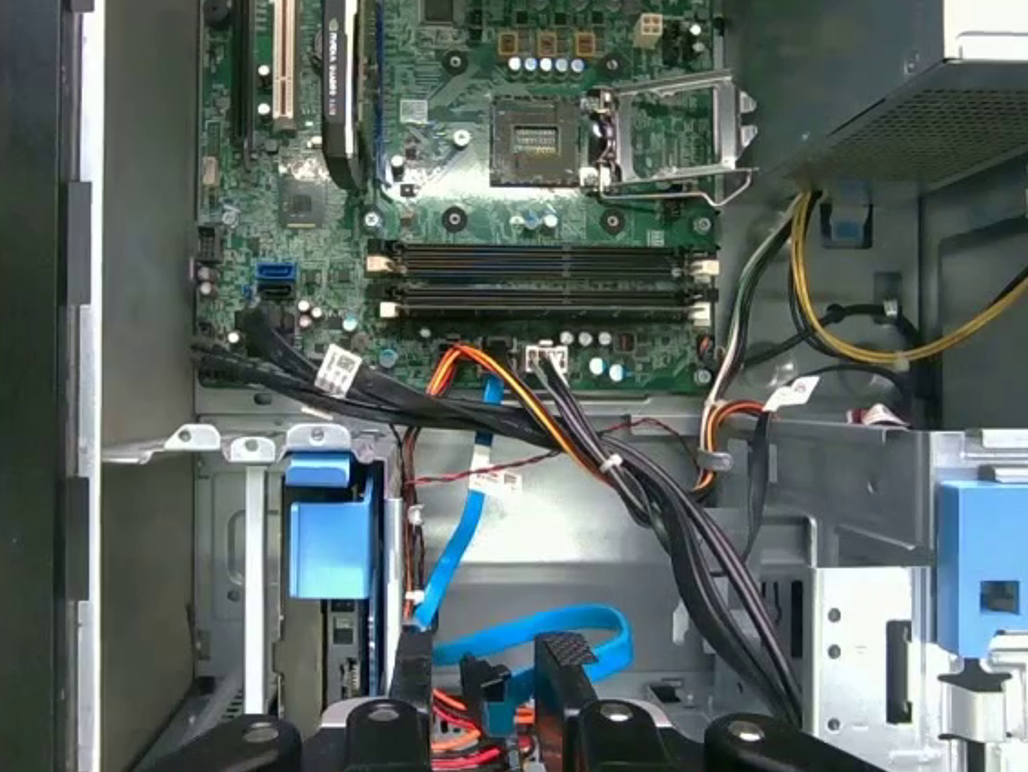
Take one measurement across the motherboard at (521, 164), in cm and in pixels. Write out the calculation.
Real span ≈ 23.5 cm
Edge pixels: (201, 159), (715, 168)
Span in the image = √((715 − 201)² + (168 − 159)²) = 514 px
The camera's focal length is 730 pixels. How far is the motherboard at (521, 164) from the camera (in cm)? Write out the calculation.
Distance = focal length × real span / span in the image = 730 × 23.5 / 514 = 33.4 cm
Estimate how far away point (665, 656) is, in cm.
35.8
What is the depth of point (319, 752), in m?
0.11
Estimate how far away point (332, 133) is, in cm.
27.0
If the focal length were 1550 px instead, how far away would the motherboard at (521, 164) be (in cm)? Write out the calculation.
Distance = focal length × real span / span in the image = 1550 × 23.5 / 514 = 70.9 cm
